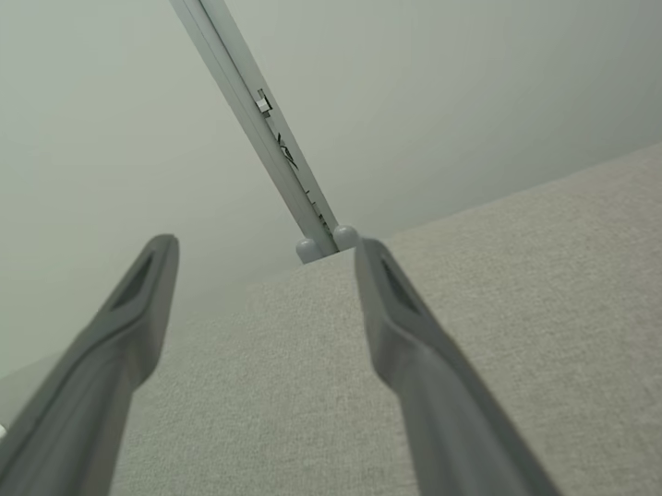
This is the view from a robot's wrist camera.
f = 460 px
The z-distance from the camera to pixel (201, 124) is 0.689 m.
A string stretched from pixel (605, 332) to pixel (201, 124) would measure 0.605 m.
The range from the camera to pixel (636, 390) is 0.223 m.
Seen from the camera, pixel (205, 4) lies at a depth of 0.599 m.
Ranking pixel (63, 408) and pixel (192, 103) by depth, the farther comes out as pixel (192, 103).
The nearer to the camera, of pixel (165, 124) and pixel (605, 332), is pixel (605, 332).
